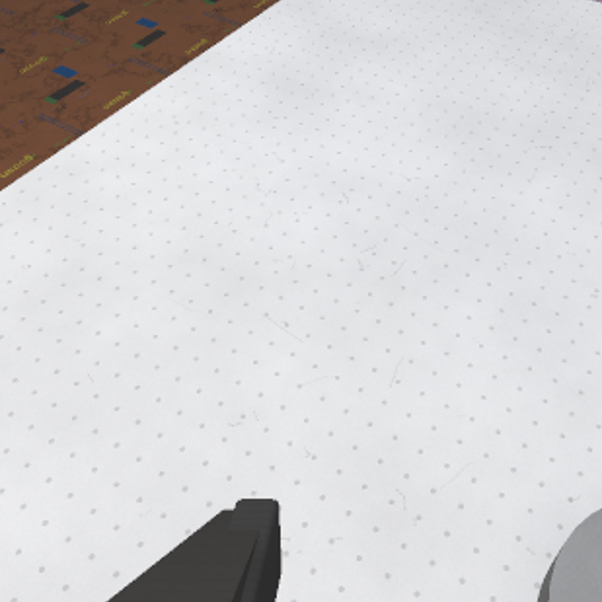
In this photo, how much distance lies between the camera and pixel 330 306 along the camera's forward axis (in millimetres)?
253

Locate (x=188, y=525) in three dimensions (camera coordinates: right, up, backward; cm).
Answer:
(-3.2, -6.5, -20.7)

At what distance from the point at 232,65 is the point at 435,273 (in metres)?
0.18

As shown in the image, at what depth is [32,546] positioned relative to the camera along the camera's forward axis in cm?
20.8

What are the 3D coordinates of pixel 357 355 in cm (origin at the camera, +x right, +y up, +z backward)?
(2.1, -1.9, -23.8)

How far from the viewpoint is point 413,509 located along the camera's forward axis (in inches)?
7.97

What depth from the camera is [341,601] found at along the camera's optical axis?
18.9 cm

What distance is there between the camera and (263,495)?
210 mm

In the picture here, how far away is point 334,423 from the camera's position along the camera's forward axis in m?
0.22

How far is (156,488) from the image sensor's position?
0.21m

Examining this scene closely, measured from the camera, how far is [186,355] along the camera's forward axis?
24.5 centimetres

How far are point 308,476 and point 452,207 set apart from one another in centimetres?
13.3

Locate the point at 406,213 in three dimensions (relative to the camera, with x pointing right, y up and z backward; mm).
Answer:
(46, 38, -281)

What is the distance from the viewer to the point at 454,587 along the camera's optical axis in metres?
0.19
